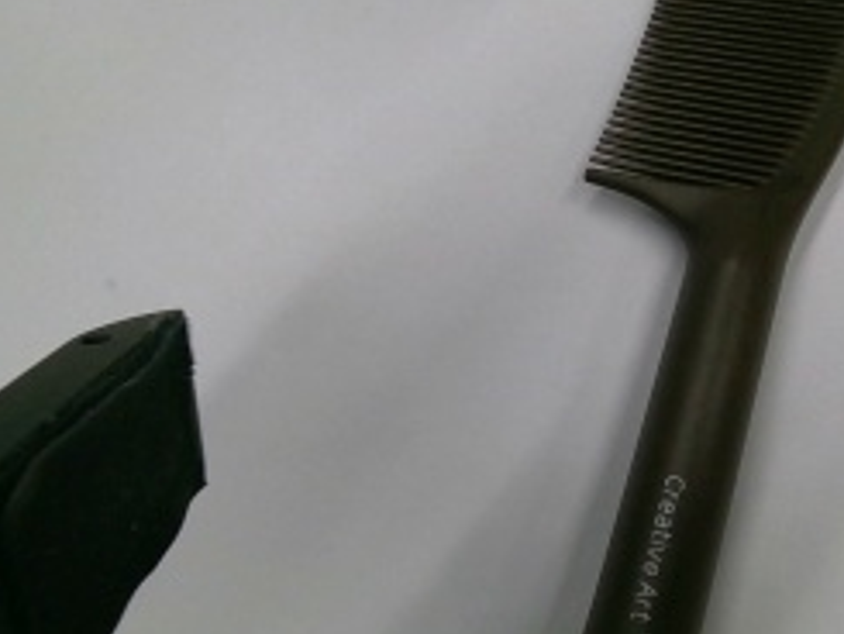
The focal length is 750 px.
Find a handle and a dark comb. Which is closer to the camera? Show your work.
Handle: at (642, 625), depth ≈ 12.2 cm
Dark comb: at (721, 142), depth ≈ 16.0 cm
Compare the depths: 12.2 < 16.0
Answer: handle
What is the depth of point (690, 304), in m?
0.145
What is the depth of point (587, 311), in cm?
15.8
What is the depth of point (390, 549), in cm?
14.6
